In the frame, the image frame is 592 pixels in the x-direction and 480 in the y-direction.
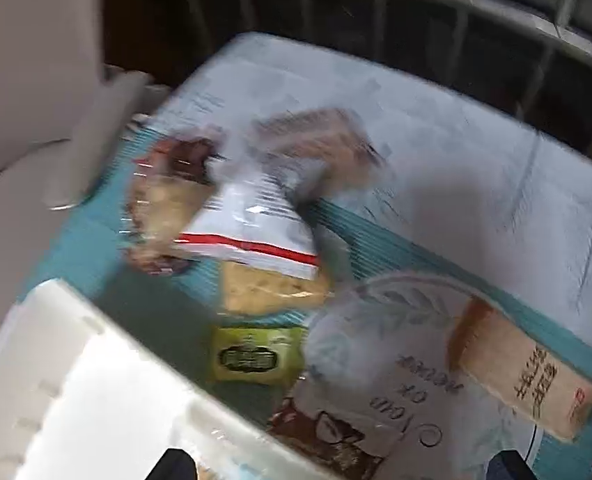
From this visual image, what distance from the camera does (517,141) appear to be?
0.410 m

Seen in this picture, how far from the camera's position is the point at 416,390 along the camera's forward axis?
11.60 inches

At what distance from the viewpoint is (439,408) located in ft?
0.938

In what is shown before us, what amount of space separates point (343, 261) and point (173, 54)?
732 mm

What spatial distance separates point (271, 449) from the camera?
20.4 centimetres

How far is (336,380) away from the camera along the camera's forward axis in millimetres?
305

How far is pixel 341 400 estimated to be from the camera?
0.297 meters

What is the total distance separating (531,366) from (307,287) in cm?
17.7

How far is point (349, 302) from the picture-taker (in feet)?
1.101

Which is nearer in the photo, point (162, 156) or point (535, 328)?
point (535, 328)

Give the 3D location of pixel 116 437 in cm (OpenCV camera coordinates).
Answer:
(-15.0, 15.0, 30.0)

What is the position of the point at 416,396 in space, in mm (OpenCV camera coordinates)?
(89, 113, 292)

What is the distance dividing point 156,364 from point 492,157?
359 millimetres

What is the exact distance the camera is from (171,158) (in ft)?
1.341

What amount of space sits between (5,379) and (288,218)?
9.87 inches

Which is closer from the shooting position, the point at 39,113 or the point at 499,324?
the point at 499,324

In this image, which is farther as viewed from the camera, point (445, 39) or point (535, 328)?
point (445, 39)

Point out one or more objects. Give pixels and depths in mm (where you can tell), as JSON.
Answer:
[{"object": "white bin", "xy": [61, 401], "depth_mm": 319}, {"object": "white chair", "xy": [12, 45]}]
